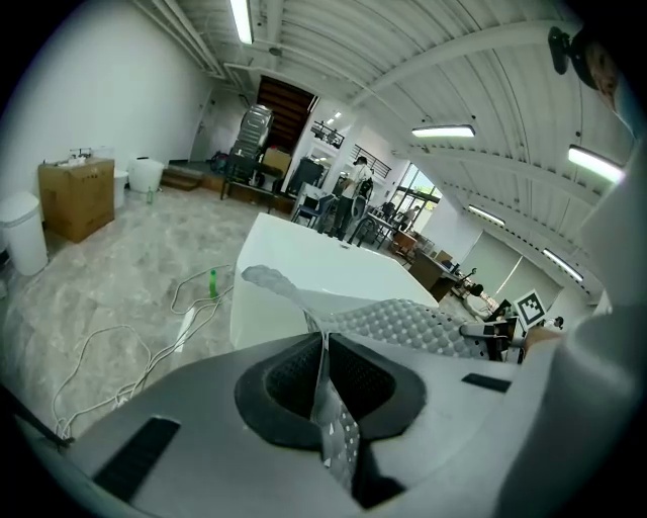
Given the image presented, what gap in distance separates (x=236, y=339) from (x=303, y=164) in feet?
11.59

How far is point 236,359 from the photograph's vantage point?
0.06 meters

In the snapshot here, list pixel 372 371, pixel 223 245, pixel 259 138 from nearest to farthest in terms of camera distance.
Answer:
pixel 372 371, pixel 223 245, pixel 259 138

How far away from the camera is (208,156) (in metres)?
3.11

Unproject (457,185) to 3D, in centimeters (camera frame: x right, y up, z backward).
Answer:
(398.8, 217.7, -343.8)

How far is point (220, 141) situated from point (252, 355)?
5.40m

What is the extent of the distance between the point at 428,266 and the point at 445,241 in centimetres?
415.6

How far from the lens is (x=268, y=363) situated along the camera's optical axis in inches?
2.48

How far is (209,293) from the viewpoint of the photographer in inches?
36.14

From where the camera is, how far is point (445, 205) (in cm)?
449.8

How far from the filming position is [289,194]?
132.22 inches

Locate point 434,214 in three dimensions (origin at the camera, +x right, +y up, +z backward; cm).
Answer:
(400.0, 157.7, -473.5)

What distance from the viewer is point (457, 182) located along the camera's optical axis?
3.27 meters

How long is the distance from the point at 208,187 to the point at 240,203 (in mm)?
881

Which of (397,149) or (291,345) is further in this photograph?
(397,149)

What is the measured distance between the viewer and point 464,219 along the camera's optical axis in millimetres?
4295

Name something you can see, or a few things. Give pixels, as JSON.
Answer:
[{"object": "mat", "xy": [389, 323]}]

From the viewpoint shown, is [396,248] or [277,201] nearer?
[277,201]
